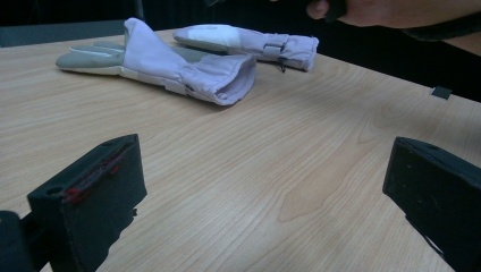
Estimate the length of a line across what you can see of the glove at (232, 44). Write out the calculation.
Real span ~ 23.6 cm
Edge pixels: (173, 36), (314, 56)
Span in pixels = sqrt((314 - 173)**2 + (56 - 36)**2) = 142 px
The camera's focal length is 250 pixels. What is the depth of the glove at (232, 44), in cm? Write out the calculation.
Distance from the camera = focal length * real span / span in pixels = 250 * 23.6 / 142 = 41.5 cm
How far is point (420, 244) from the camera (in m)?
0.151
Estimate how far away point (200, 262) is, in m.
0.130
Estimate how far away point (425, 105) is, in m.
0.321
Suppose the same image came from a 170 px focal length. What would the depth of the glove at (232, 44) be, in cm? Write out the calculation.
Distance from the camera = focal length * real span / span in pixels = 170 * 23.6 / 142 = 28.3 cm
